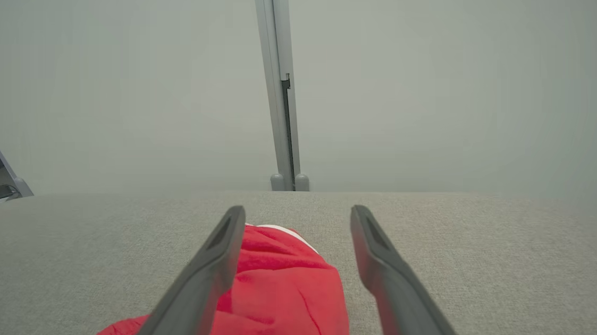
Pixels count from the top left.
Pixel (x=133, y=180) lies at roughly 84.0 centimetres from the camera.
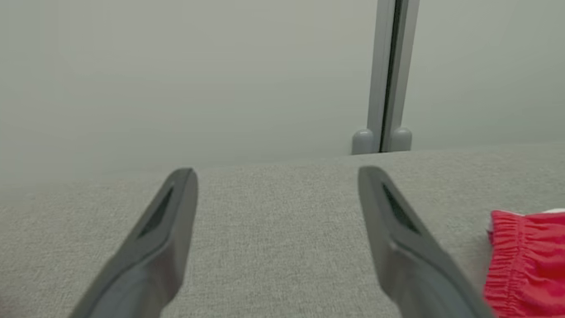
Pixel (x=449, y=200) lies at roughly 33.7 centimetres from the camera.
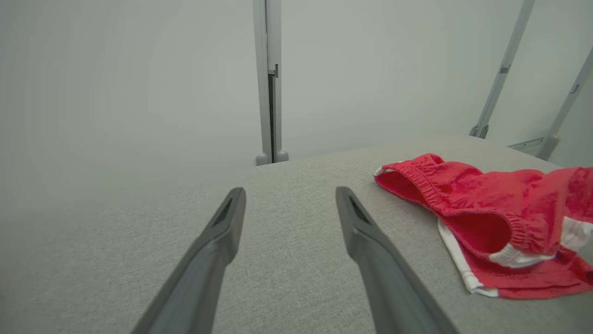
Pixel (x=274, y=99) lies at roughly 68.1 centimetres from the camera.
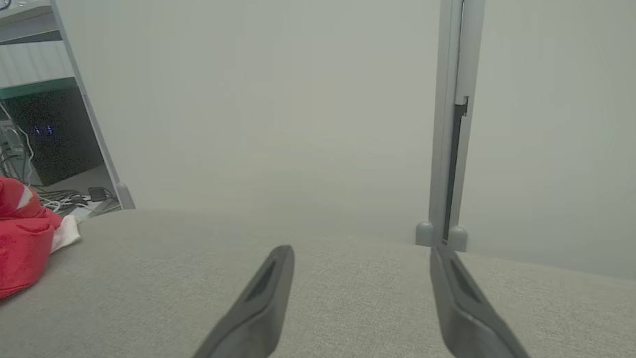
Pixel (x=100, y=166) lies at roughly 225.6 centimetres from the camera.
